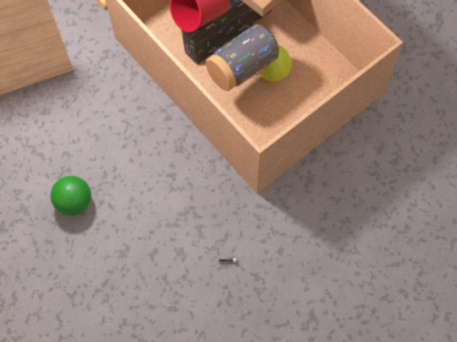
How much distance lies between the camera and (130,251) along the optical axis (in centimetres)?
132.8

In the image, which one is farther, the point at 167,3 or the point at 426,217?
the point at 167,3

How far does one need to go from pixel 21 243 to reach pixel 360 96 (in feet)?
2.018

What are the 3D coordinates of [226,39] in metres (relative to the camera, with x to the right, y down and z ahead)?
(-0.005, -0.238, 1.458)

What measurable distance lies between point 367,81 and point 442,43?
0.249 m

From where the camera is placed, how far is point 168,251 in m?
1.327

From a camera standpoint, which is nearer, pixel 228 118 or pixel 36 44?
pixel 228 118

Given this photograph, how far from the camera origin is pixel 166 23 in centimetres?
149.1

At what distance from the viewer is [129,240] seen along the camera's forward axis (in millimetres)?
1335

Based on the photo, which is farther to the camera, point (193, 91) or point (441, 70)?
point (441, 70)

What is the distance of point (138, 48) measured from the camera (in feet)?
4.574

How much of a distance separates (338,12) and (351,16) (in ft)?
0.115

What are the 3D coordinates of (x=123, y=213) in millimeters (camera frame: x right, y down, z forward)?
(-176, 71, 1353)

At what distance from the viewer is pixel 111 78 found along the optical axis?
145.1cm

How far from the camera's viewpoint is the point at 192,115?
138.2 cm

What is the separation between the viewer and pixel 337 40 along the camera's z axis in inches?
56.88

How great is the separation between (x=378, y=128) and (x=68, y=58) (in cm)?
55.7

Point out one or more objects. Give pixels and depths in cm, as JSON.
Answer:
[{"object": "jar", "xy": [243, 57], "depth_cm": 131.1}]
